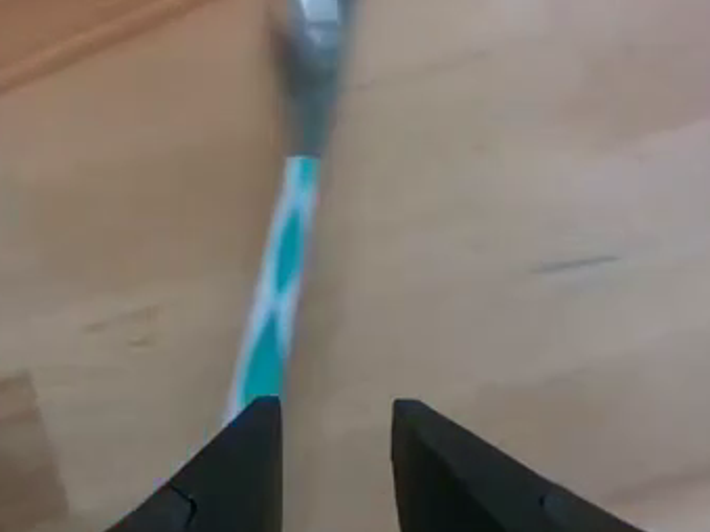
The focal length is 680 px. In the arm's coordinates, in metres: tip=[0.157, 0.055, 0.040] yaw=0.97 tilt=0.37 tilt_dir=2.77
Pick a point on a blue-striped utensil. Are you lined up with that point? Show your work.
Blue-striped utensil: at (281, 281)
Spot straight below the gripper: (339, 389)
Error right in the image ≈ -0.013 m
Error up in the image ≈ 0.025 m
Image right, in the arm's axes = (cos(yaw), sin(yaw)) = (cos(0.97), sin(0.97)) = (0.565, 0.825)
Image up, in the arm's axes = (-sin(yaw), cos(yaw)) = (-0.825, 0.565)
Move = error right · image right + error up · image up = -0.013 · (0.565, 0.825) + 0.025 · (-0.825, 0.565) = (-0.028, 0.003) m
New position = tip + move = (0.157, 0.055) + (-0.028, 0.003) = (0.129, 0.058) m
Distance to move = √((-0.028)² + 0.003²) = 0.028 m
Lined up (within 0.02 m)? 0.028 ≥ 0.02, so no
